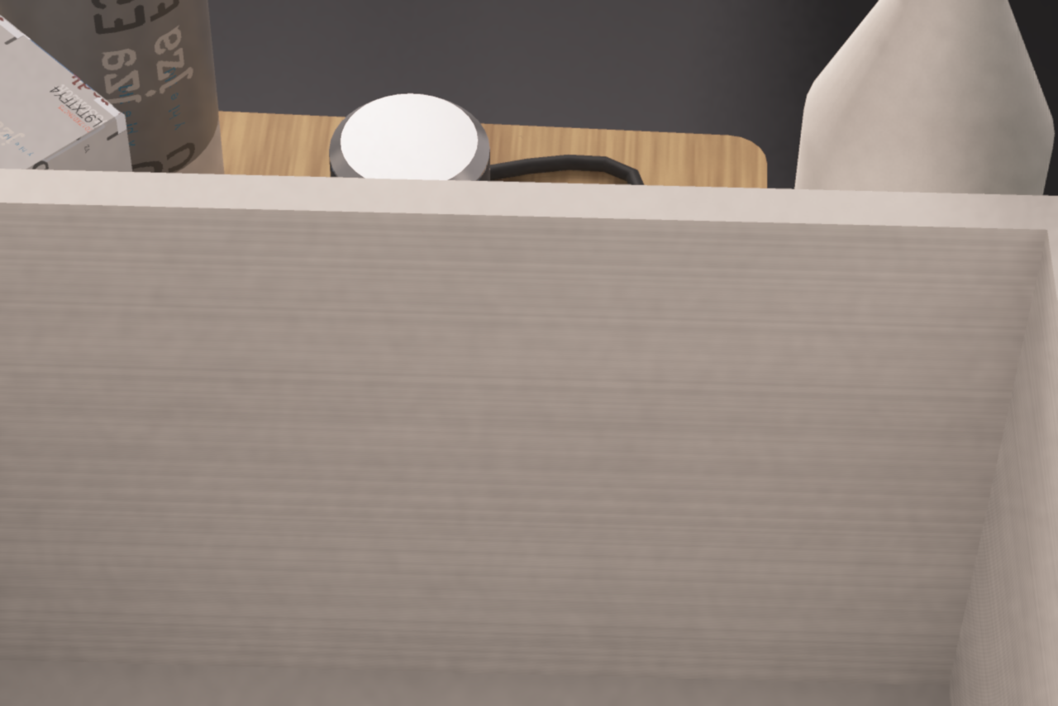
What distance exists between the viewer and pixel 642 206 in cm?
76.3

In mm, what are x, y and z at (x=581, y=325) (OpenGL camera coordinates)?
(15, 8, -793)

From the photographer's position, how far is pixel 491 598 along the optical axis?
0.89 metres

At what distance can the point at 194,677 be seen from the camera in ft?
3.01

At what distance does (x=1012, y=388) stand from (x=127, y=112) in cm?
35.6

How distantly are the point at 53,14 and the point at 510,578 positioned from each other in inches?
10.25

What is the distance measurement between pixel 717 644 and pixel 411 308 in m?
0.19

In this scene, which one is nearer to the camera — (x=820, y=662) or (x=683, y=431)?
(x=683, y=431)

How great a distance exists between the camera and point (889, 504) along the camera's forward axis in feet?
2.79

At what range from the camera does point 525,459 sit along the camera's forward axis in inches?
32.99

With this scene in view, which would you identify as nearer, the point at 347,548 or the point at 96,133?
the point at 96,133

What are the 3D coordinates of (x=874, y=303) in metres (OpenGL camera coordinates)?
(0.098, 0.014, -0.783)

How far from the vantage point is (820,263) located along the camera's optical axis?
2.530 ft

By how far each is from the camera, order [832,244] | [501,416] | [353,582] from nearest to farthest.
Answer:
[832,244]
[501,416]
[353,582]

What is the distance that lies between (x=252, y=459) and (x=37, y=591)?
0.10 metres

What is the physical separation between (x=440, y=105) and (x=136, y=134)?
0.14 meters

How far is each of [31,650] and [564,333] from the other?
23.9 centimetres

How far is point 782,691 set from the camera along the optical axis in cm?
91.8

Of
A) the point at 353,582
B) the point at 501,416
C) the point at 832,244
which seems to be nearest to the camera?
the point at 832,244

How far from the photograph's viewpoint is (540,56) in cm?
230.5

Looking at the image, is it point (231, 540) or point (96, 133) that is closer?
point (96, 133)

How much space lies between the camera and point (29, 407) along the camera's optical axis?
0.82 m

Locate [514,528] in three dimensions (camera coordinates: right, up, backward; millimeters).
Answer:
(-5, -55, -863)
